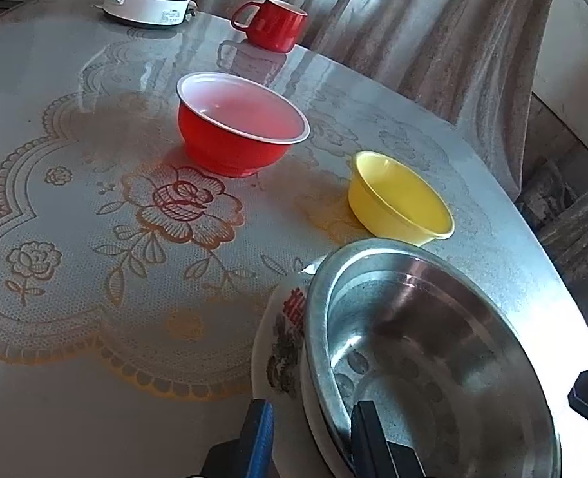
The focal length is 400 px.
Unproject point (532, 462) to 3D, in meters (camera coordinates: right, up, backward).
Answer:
(0.136, -0.120, -0.166)

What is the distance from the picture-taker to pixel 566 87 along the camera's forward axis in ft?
6.548

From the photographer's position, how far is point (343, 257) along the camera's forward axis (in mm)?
188

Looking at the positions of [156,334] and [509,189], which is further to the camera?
[509,189]

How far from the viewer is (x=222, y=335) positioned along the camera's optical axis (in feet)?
0.691

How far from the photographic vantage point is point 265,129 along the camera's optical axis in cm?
35.1

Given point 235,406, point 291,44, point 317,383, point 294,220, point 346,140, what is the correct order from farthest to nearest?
point 291,44 > point 346,140 > point 294,220 > point 235,406 > point 317,383

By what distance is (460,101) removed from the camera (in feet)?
5.398

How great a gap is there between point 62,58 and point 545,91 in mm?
2617

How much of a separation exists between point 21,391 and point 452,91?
189.7 cm

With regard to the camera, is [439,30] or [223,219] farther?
[439,30]

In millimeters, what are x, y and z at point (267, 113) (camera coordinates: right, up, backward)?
(-24, 116, -350)

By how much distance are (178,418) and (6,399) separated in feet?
0.276

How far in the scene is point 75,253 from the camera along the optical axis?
0.203 meters

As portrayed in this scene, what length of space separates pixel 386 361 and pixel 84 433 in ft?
0.559

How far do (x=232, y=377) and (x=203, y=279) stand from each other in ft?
0.213

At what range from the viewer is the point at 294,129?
0.332 m

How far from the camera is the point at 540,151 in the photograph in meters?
2.358

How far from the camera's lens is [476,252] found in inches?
17.86

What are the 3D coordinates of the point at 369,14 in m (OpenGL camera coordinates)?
(0.334, 1.063, -1.611)

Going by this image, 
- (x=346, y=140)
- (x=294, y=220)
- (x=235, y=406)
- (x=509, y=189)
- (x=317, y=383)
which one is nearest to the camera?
(x=317, y=383)

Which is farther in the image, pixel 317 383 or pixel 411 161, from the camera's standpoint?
pixel 411 161

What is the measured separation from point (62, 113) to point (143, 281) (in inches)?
7.48
